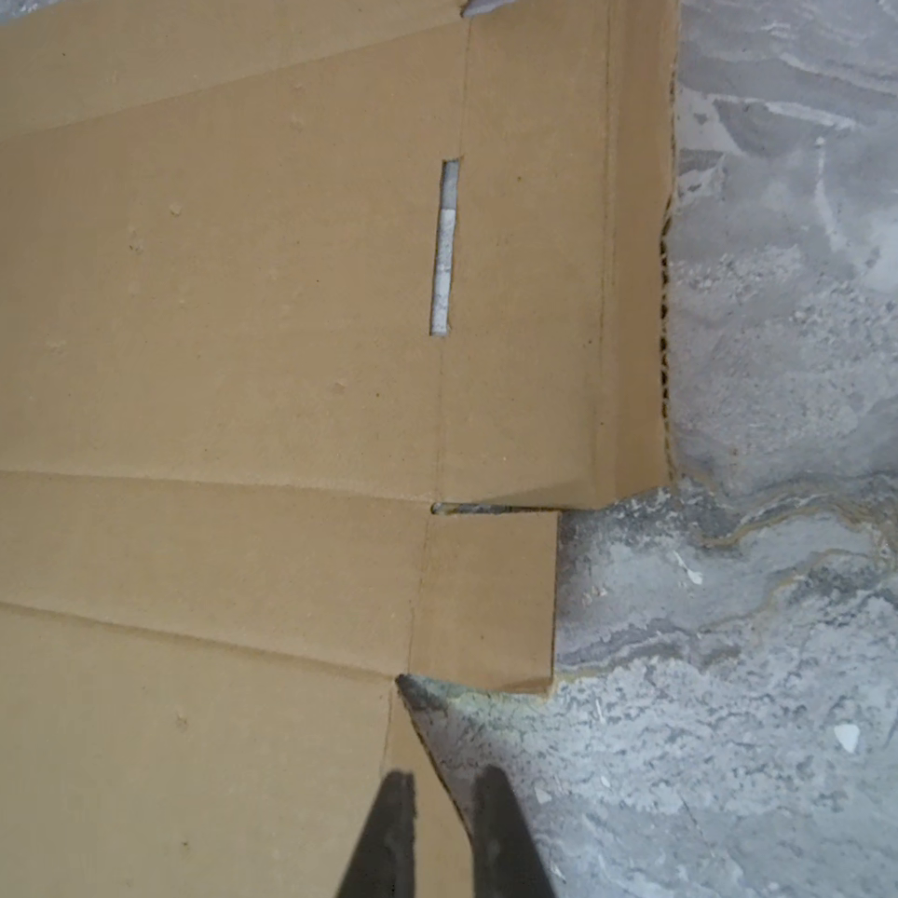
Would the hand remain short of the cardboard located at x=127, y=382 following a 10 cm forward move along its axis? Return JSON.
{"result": true}
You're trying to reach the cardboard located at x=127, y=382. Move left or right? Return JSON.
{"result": "left"}
